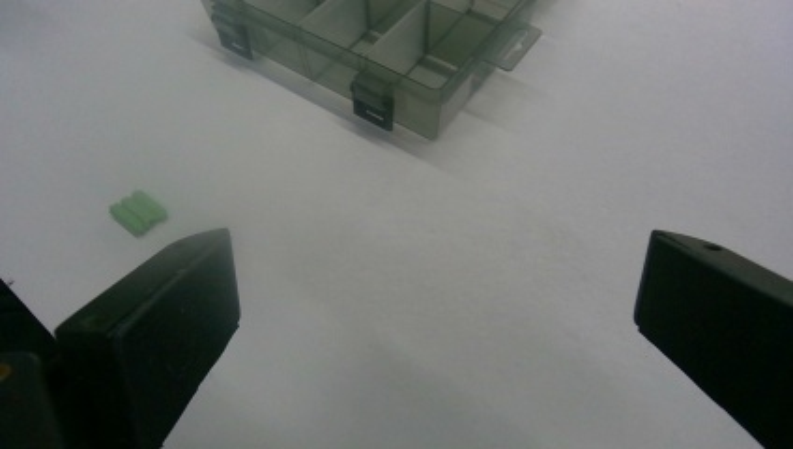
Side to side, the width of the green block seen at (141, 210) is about 0.9 inches.
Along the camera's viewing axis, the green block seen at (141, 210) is 8.8 inches out.
